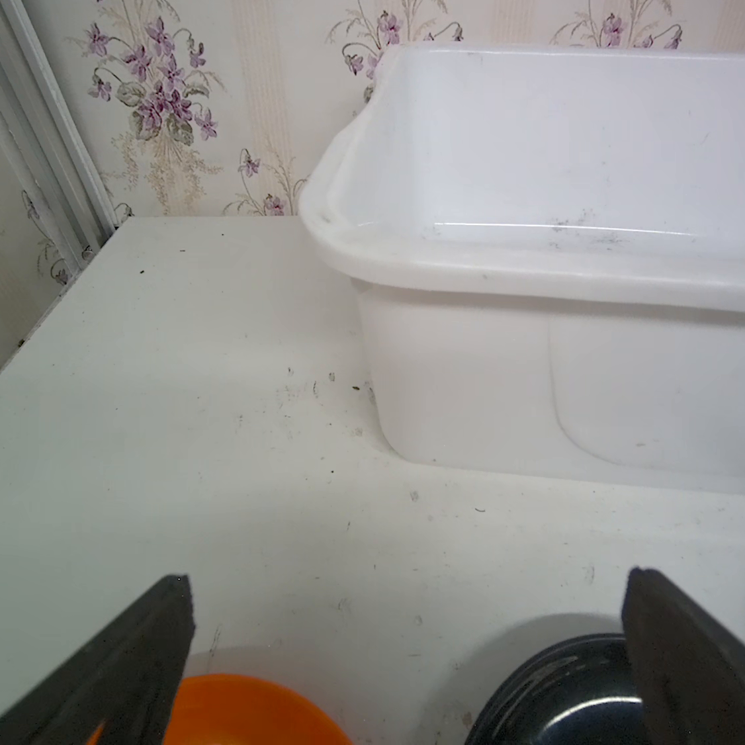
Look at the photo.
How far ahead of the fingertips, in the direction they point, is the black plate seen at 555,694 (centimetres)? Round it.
roughly 3 centimetres
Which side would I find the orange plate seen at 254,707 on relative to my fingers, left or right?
left
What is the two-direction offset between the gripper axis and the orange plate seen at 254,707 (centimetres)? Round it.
6 centimetres to the left, then 10 centimetres down
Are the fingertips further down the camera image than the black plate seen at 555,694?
no
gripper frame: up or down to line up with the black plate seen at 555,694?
down
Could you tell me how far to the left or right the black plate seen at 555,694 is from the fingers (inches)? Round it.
2 inches to the right
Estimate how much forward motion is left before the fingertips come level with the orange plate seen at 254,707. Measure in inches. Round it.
roughly 1 inch
